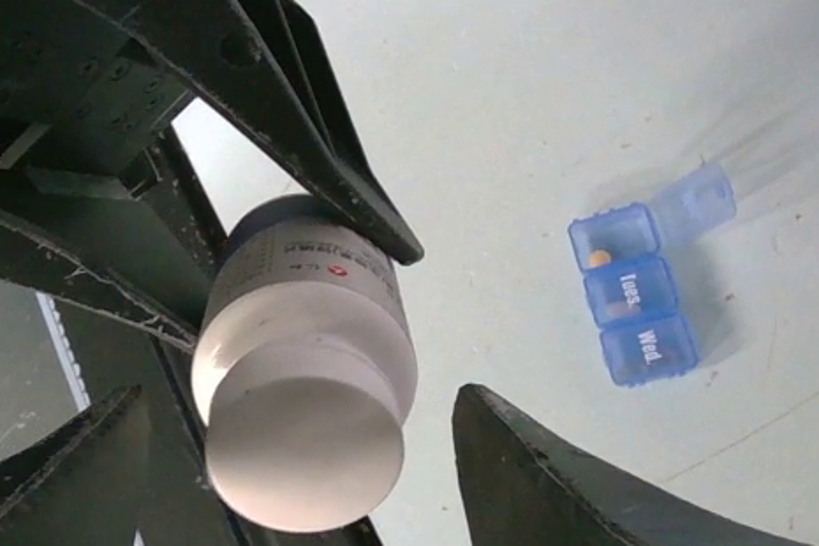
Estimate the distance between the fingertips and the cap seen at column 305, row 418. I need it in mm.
8 millimetres
